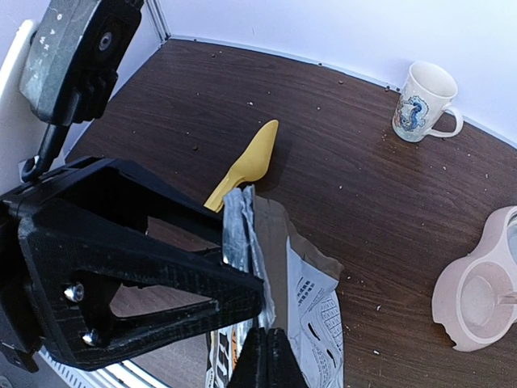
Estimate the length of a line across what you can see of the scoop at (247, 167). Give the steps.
Physical span ≈ 4.8 cm
Edges: (237, 160), (260, 178)
Apparent span = √((260 − 237)² + (178 − 160)²) = 29 px
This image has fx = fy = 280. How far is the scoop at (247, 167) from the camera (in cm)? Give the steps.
Depth = focal length × physical span ÷ apparent span = 280 × 4.8 ÷ 29 = 46.3 cm
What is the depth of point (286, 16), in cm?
53.8
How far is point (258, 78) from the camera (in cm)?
58.3
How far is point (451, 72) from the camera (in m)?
0.453
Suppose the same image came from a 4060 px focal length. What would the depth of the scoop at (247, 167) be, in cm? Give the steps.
Depth = focal length × physical span ÷ apparent span = 4060 × 4.8 ÷ 29 = 672.0 cm
